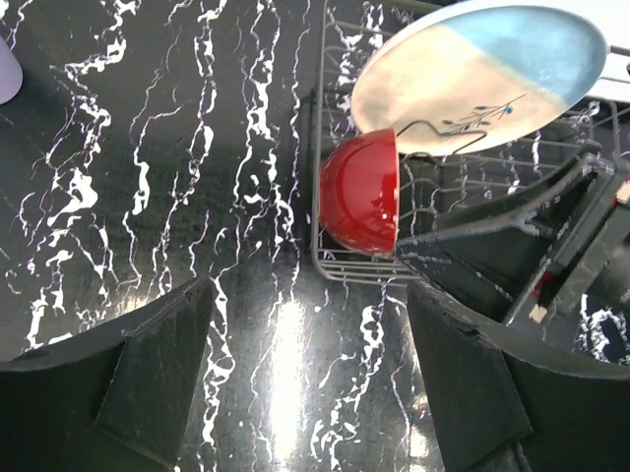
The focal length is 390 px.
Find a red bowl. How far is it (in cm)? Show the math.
Location: (359, 177)
Edges: (359, 136), (359, 252)
Span in pixels = 252 - 136 = 116 px
Actual span ≈ 9.8 cm
Depth = focal length × actual span / span in pixels = 390 × 9.8 / 116 = 32.9 cm
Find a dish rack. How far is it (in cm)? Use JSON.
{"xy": [436, 184], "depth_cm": 45.2}
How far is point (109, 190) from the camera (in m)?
0.366
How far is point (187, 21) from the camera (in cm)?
40.6
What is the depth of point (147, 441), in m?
0.092
